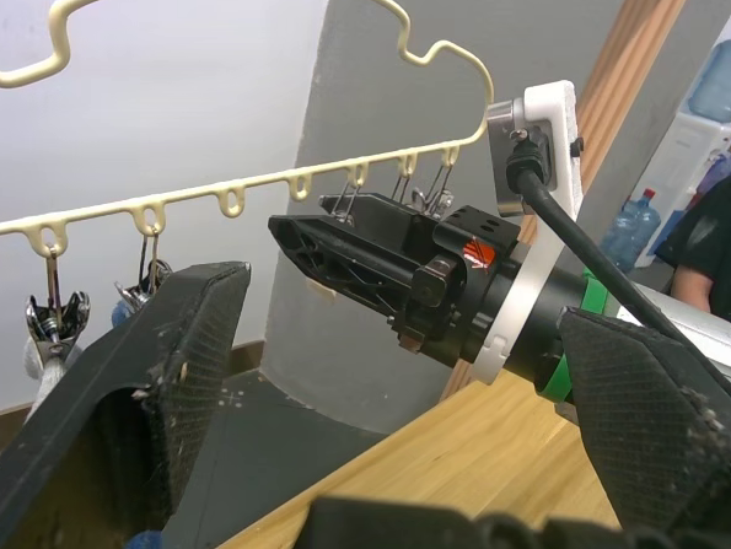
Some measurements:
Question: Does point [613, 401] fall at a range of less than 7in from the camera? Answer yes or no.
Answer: Yes.

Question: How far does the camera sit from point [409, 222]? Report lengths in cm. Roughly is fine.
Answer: 20cm from the camera.

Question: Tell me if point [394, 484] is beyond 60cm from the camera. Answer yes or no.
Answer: No.

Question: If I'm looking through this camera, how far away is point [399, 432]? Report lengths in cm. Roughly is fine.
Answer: Depth: 53cm.

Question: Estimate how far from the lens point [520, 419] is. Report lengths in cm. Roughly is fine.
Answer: Estimated at 56cm.

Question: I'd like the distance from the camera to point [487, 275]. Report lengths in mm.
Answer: Roughly 174mm.

